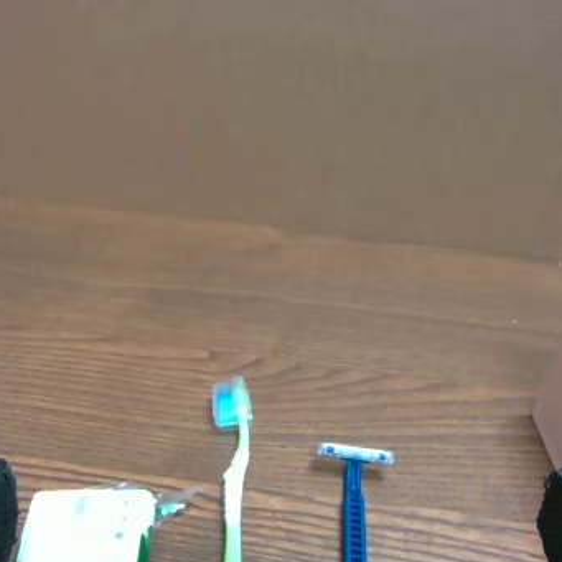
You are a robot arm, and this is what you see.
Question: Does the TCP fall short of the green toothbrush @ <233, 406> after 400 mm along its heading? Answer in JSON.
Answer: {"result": false}

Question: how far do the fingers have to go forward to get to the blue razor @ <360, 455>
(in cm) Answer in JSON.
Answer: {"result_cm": 16.9}

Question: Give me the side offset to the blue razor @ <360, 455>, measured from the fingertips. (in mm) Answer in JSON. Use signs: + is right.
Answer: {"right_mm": 45}

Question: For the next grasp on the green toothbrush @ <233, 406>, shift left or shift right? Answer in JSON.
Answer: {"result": "left"}

